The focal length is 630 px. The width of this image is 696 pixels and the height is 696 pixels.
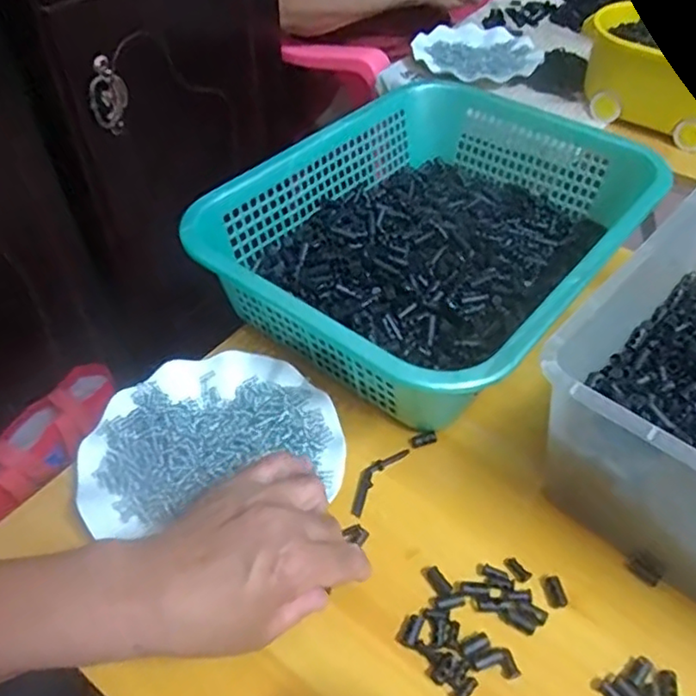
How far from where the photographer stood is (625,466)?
387 mm

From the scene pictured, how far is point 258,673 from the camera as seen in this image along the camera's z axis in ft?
1.23

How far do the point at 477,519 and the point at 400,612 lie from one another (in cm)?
9.0

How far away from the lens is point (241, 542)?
0.33 meters

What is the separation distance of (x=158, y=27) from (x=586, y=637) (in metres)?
0.76

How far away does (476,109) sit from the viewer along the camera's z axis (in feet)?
2.25

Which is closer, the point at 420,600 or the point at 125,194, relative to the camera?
the point at 420,600

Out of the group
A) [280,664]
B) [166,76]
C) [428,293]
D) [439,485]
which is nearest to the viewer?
[280,664]

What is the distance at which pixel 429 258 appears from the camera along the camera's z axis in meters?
0.56

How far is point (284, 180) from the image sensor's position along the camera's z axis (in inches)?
23.10

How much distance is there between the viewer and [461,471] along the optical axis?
47.6 centimetres

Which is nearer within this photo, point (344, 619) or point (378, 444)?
point (344, 619)

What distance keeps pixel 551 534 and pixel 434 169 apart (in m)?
0.44

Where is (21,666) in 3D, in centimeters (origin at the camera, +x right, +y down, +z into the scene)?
(-15.8, 15.4, 30.6)

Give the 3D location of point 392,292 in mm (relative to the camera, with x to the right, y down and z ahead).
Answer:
(38, -46, 530)

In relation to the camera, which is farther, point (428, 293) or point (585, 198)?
point (585, 198)

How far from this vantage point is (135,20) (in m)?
0.72

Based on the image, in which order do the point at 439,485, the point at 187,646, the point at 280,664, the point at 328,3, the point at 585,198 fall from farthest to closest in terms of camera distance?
the point at 328,3 → the point at 585,198 → the point at 439,485 → the point at 280,664 → the point at 187,646

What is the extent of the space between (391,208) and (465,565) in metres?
0.35

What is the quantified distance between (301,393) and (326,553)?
0.17 metres

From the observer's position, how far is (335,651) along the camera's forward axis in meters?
0.39

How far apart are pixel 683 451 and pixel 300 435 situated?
254mm

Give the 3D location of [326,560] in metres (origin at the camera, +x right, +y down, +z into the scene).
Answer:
(-0.012, 0.115, 0.341)
